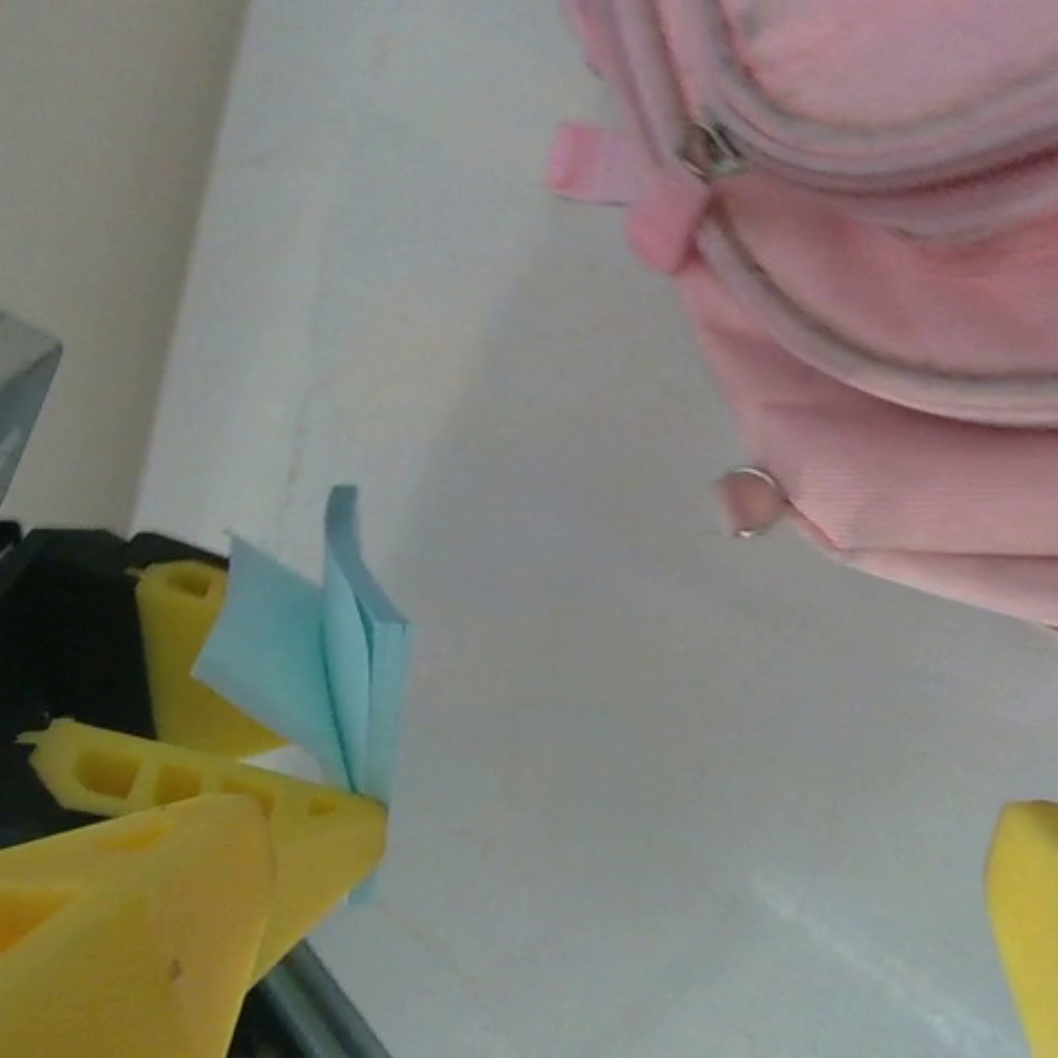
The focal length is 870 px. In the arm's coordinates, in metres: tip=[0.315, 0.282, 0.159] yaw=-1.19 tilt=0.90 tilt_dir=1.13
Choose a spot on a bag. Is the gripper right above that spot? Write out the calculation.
Bag: at (990, 247)
Going straight down, the gripper lands at: (1029, 741)
Error right in the picture ≈ 0.028 m (as if seen from straight overhead; perspective puts the point's pixel left of the landing spot)
Error up in the picture ≈ 0.076 m
Picture right, in the arm's axes = (cos(yaw), sin(yaw)) = (cos(-1.19), sin(-1.19)) = (0.372, -0.928)
Picture up, in the arm's axes = (-sin(yaw), cos(yaw)) = (0.928, 0.372)
Move = error right · picture right + error up · picture up = 0.028 · (0.372, -0.928) + 0.076 · (0.928, 0.372) = (0.081, 0.002) m
Goal = tip + move = (0.315, 0.282) + (0.081, 0.002) = (0.396, 0.284) m
Distance to move = √(0.081² + 0.002²) = 0.081 m
Lined up (within 0.02 m)? 0.081 ≥ 0.02, so no
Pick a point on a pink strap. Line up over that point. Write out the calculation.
Pink strap: at (594, 166)
Going straight down, the gripper lands at: (1029, 741)
Error right in the picture ≈ -0.140 m
Error up in the picture ≈ 0.198 m
Picture right, in the arm's axes = (cos(yaw), sin(yaw)) = (cos(-1.19), sin(-1.19)) = (0.372, -0.928)
Picture up, in the arm's axes = (-sin(yaw), cos(yaw)) = (0.928, 0.372)
Move = error right · picture right + error up · picture up = -0.140 · (0.372, -0.928) + 0.198 · (0.928, 0.372) = (0.132, 0.204) m
Goal = tip + move = (0.315, 0.282) + (0.132, 0.204) = (0.447, 0.486) m
Distance to move = √(0.132² + 0.204²) = 0.243 m
Already lined up (within 0.02 m)? 0.243 ≥ 0.02, so no
